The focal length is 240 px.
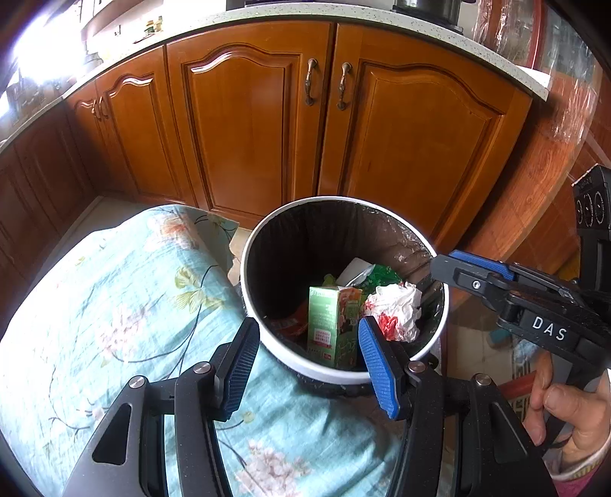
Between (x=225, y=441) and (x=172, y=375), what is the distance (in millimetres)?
71

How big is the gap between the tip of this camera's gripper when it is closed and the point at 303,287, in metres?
0.18

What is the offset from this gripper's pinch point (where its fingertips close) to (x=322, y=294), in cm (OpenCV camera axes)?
(1.2, -0.7, 7.0)

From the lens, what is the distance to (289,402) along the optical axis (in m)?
0.15

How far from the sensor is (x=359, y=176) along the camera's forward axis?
0.56 metres

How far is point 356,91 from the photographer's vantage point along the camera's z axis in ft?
1.28

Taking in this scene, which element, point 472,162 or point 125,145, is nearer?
point 472,162

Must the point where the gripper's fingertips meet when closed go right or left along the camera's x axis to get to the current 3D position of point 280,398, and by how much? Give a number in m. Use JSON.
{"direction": "left", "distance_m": 0.021}

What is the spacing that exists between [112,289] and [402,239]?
0.34 m

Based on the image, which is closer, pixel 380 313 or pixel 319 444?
pixel 319 444

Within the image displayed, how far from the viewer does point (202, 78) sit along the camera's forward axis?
1.358ft

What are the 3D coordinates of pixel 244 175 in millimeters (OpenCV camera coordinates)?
(-190, -254, 645)

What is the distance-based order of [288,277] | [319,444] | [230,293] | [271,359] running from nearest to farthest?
1. [319,444]
2. [271,359]
3. [230,293]
4. [288,277]

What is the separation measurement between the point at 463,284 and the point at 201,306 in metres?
0.21

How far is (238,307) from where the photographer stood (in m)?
0.21

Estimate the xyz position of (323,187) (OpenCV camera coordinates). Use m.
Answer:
(0.038, -0.198, 0.615)

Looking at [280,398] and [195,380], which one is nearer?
[195,380]

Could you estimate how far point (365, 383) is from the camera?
157mm

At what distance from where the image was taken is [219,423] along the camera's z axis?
0.14m

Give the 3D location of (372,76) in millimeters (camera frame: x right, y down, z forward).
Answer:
(128, -374, 355)

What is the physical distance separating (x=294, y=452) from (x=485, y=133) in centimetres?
62.9

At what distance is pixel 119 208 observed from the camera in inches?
35.25

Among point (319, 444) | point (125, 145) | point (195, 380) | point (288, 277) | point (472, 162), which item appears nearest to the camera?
point (195, 380)

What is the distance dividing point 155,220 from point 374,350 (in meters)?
0.30

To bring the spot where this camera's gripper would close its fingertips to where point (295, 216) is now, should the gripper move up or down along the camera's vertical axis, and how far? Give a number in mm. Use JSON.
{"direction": "up", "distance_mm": 84}

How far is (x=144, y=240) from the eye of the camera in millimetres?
239

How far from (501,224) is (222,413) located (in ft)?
2.40
